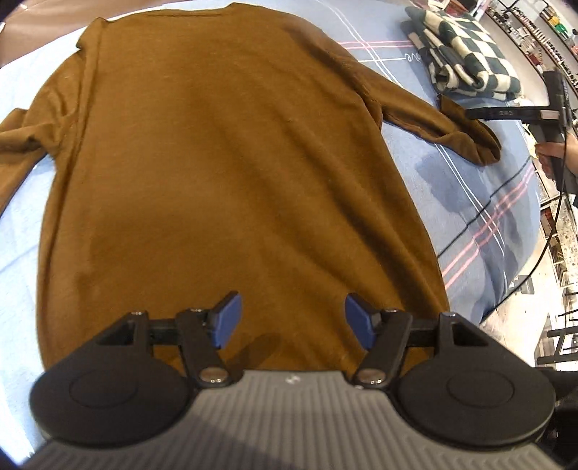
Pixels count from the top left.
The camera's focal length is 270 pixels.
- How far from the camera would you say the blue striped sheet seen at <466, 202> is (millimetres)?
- 325 mm
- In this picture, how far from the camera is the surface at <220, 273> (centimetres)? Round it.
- 20 cm
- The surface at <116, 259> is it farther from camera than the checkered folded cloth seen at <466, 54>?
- No
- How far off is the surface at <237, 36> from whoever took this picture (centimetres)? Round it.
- 29 cm
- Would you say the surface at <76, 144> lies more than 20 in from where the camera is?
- No
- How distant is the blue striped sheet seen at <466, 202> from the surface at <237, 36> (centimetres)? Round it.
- 39 cm
